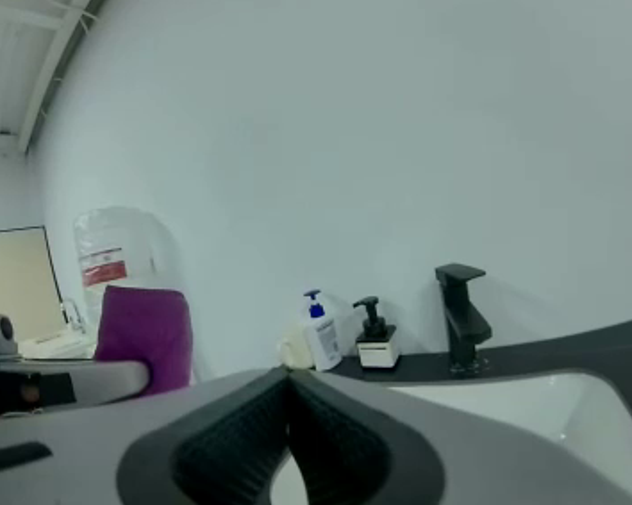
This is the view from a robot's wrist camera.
Q1. Which of pixel (x=95, y=302) and pixel (x=336, y=140) is at the greater distance from the camera?
A1. pixel (x=95, y=302)

Q2. Which of pixel (x=341, y=343) and pixel (x=466, y=372) is at the greater distance from the camera?
A2. pixel (x=341, y=343)

Q3. Which of pixel (x=493, y=225) and pixel (x=400, y=247) is at the greater distance from the camera?
A3. pixel (x=400, y=247)

Q4. Give me the range from the camera to pixel (x=452, y=93). (in inches) Number only.
A4. 16.9

Q5. Give the 3D distance separating pixel (x=95, y=302) and pixel (x=336, y=140). (in inches) Number only.
A5. 34.7

